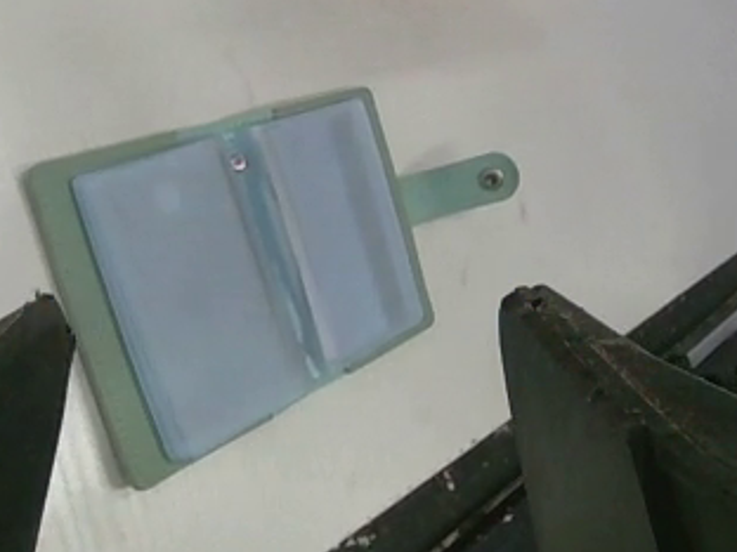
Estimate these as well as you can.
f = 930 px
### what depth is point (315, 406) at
Roughly 14 inches.

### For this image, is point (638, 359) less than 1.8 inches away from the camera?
No.

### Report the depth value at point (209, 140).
13 inches.

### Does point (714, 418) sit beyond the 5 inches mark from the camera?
No.

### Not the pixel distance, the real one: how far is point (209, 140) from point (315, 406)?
About 4 inches, straight-line.

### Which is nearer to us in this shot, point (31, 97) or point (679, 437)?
Point (679, 437) sits closer.

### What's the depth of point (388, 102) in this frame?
Roughly 16 inches from the viewpoint.

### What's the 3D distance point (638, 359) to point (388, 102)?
It's about 12 inches.

